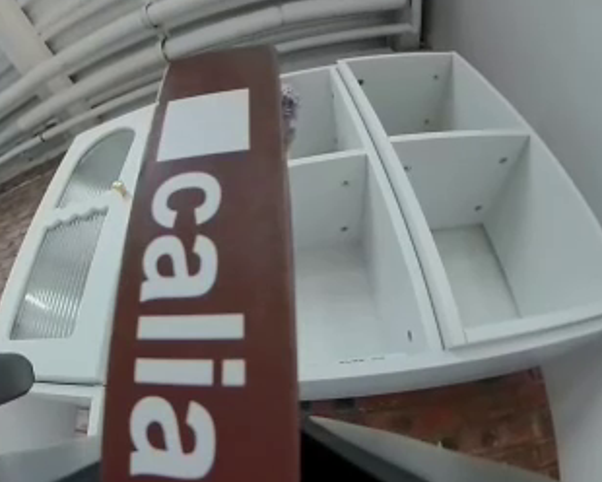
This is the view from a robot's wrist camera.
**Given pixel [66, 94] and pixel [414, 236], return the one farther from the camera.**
pixel [66, 94]

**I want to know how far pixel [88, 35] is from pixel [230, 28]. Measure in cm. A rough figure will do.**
About 61 centimeters, straight-line.

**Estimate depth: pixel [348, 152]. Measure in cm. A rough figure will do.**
About 46 centimeters.

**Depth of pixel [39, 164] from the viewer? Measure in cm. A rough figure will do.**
138 centimeters or so.

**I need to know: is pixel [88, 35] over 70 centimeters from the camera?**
yep

